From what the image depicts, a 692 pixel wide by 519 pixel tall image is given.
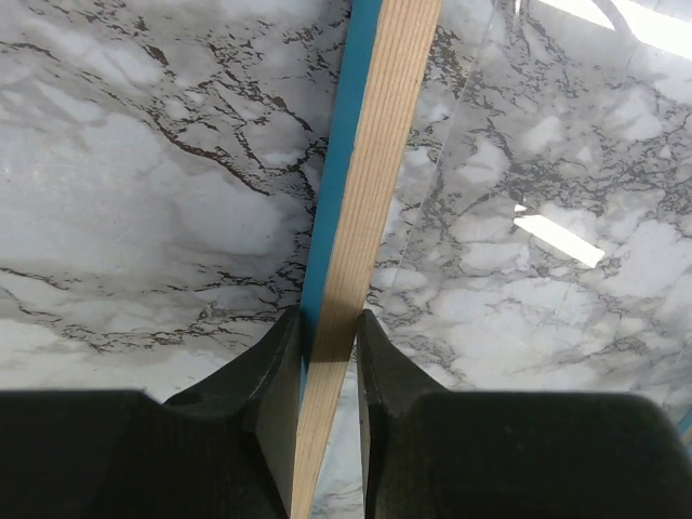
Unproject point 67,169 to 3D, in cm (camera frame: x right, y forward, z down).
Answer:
(-7.4, 11.0, -2.5)

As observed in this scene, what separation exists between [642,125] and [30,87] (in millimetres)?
197

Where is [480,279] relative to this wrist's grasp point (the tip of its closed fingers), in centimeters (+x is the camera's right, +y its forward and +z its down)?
(6.1, 2.7, -1.3)

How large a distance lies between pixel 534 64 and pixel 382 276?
0.09m

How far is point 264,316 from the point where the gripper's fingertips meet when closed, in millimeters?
24

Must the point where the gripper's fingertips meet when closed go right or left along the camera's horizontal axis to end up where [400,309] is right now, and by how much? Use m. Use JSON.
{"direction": "right", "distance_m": 0.027}

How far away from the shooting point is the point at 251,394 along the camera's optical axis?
0.253 feet

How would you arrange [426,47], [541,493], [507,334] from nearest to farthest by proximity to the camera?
[541,493]
[426,47]
[507,334]

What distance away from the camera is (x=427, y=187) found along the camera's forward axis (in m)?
0.14

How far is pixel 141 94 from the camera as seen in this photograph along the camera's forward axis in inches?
4.17

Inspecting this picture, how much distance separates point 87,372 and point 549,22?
0.19 metres

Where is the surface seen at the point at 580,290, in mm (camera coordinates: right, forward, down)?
(110, 200, 12)

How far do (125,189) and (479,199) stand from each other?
0.12 metres

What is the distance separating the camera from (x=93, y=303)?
131 millimetres

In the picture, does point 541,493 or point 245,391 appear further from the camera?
point 245,391

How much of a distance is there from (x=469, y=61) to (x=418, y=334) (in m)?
0.11

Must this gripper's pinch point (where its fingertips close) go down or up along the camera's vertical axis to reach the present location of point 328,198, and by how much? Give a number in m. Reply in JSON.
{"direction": "up", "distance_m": 0.038}

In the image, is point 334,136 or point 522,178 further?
point 522,178

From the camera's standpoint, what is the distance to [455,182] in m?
0.15

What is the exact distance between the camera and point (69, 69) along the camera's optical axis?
0.10 meters

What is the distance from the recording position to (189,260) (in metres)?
0.13

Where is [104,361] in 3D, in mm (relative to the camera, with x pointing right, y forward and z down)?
(-83, 143, 33)

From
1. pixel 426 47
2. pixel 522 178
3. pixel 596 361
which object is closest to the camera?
pixel 426 47

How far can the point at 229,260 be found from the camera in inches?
5.41

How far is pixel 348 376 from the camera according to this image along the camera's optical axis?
0.600ft

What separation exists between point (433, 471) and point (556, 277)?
0.18 m

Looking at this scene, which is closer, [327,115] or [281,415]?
[281,415]
